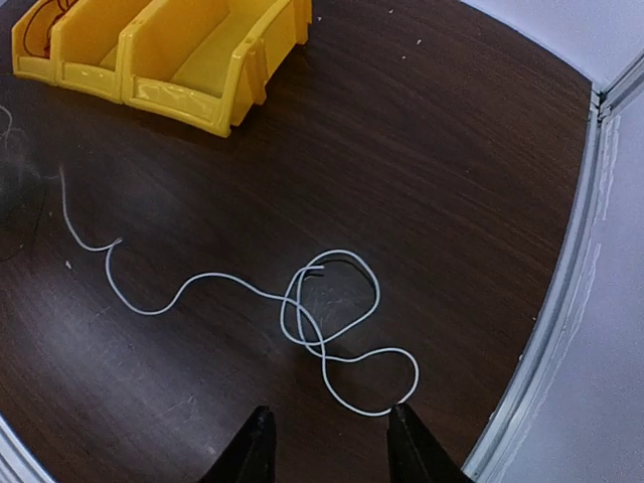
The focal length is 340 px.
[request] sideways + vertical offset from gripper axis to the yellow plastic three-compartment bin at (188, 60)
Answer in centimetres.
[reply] Left by 14.6 cm, then up by 13.6 cm
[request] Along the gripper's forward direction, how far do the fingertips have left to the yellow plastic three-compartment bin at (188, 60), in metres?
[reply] ~0.288 m
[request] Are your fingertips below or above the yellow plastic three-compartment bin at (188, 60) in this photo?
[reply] Below
